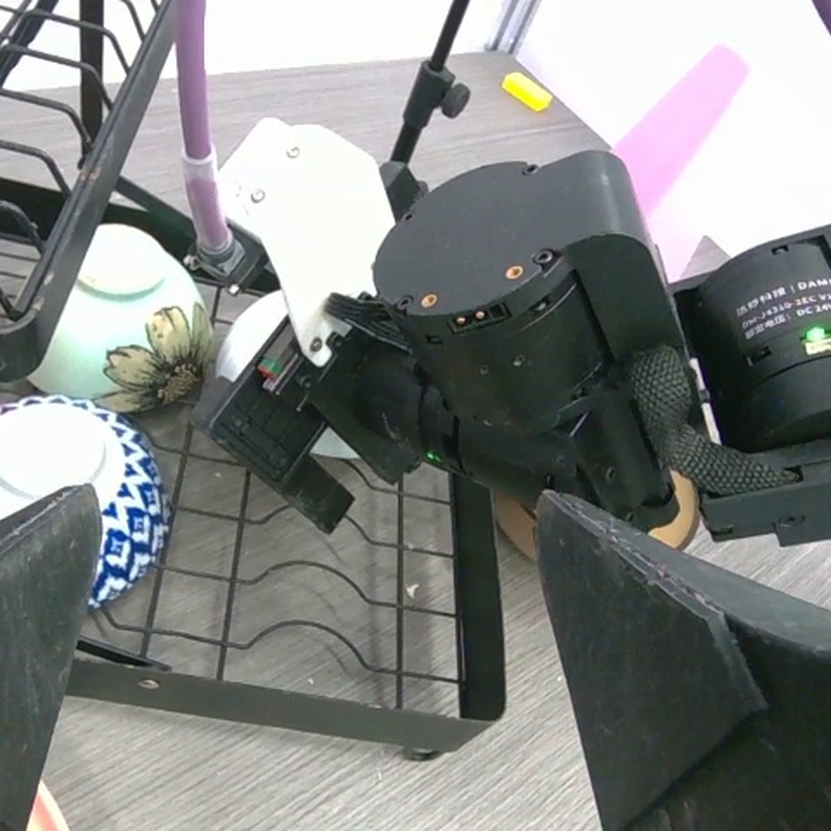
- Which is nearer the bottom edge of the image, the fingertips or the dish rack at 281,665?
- The dish rack at 281,665 is nearer the bottom of the image than the fingertips.
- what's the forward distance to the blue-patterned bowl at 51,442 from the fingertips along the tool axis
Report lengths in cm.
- About 12.8cm, forward only.
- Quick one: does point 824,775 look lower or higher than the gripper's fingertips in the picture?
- In the picture, point 824,775 appears lower than the gripper's fingertips.
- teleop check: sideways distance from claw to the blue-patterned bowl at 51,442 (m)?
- Just about 0.123m left.
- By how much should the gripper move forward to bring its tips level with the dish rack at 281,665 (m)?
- 0.068m more.
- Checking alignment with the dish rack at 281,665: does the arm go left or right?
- That's left.
